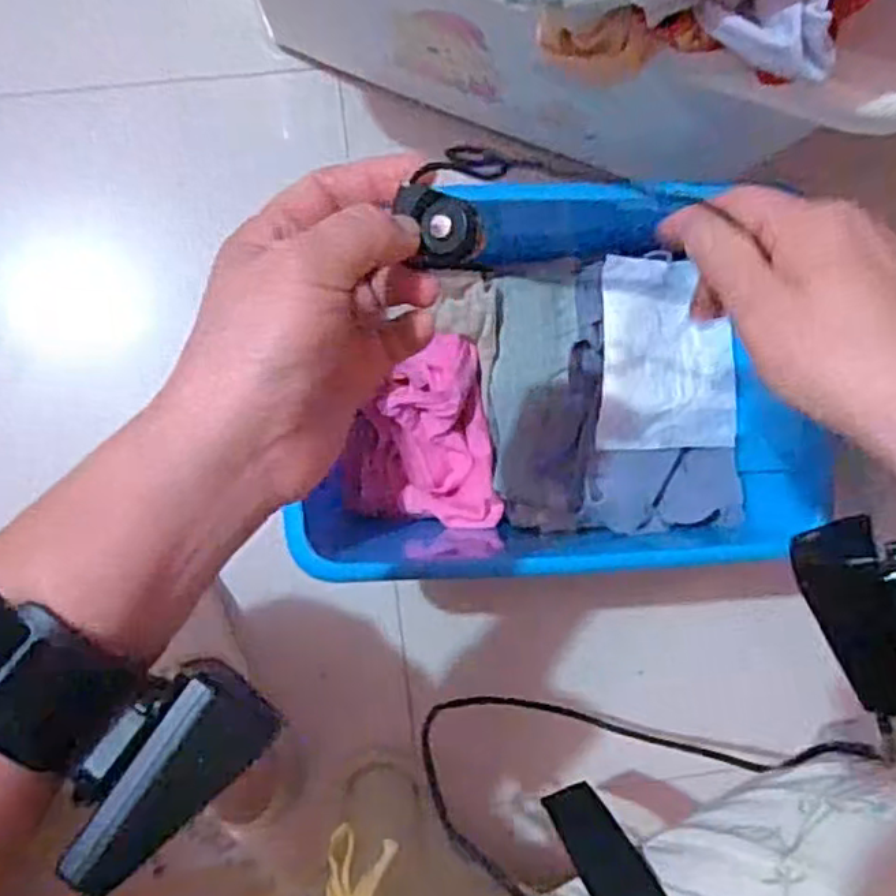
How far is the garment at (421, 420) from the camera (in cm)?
60.4
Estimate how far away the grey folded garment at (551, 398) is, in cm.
57.6
